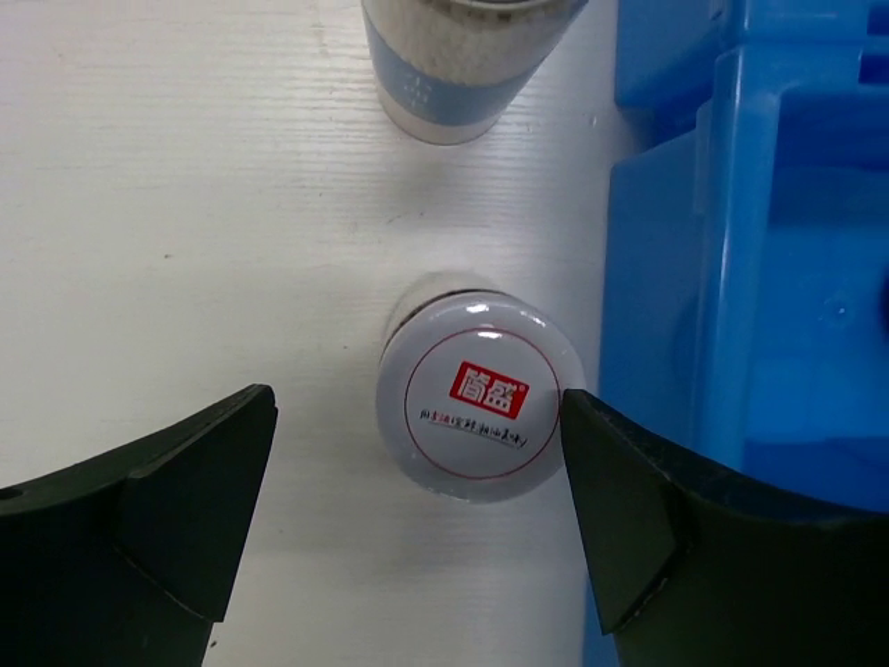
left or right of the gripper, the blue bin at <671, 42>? right
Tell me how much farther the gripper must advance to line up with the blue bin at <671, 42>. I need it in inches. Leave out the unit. 4.0
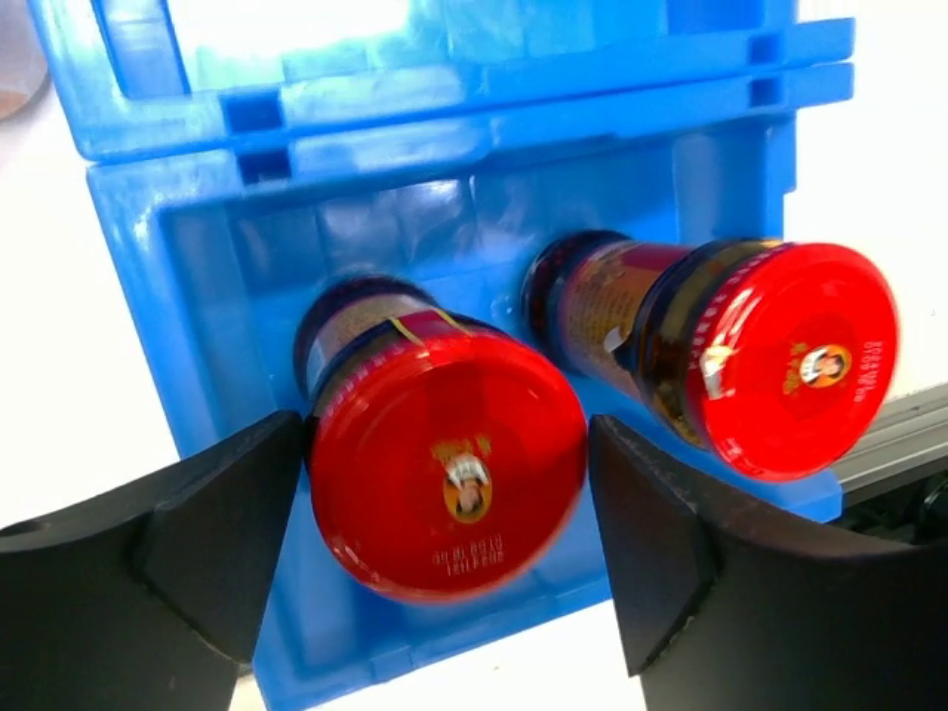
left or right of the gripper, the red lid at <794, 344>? right
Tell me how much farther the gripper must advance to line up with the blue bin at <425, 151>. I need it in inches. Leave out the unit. 1.7
